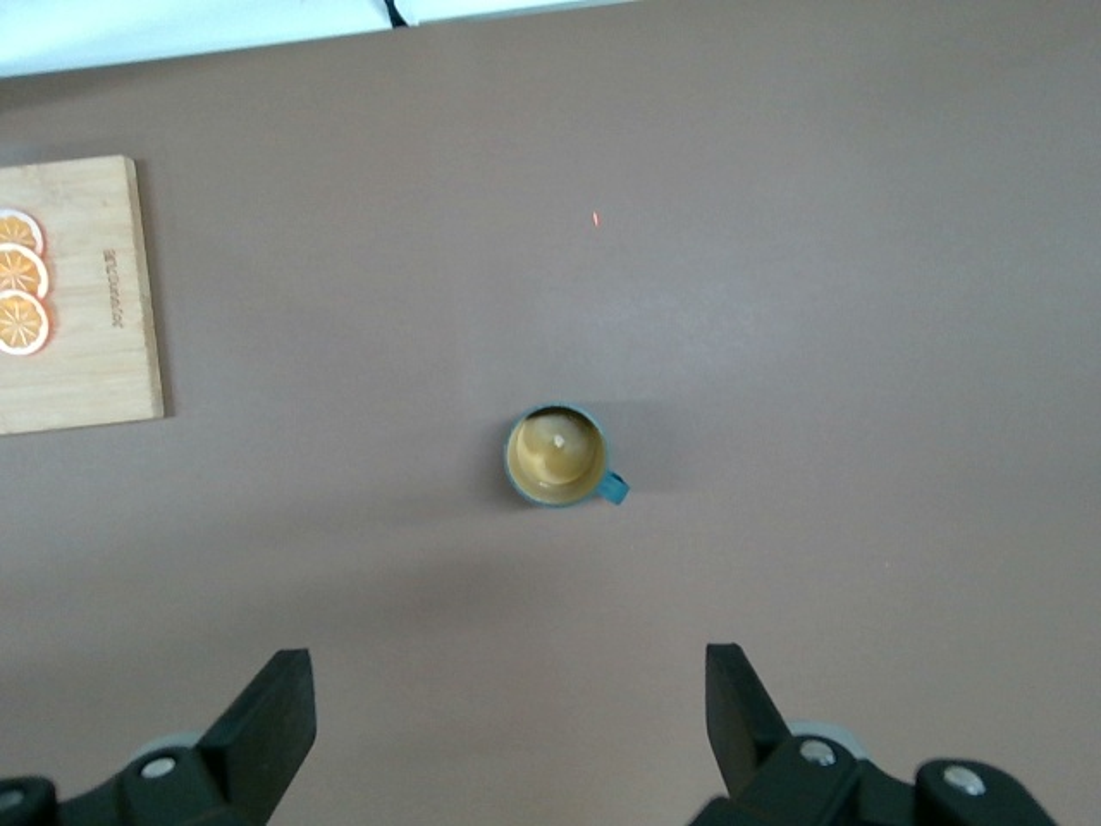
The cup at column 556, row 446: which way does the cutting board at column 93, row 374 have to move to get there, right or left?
right
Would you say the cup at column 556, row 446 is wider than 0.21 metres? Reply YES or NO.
NO.
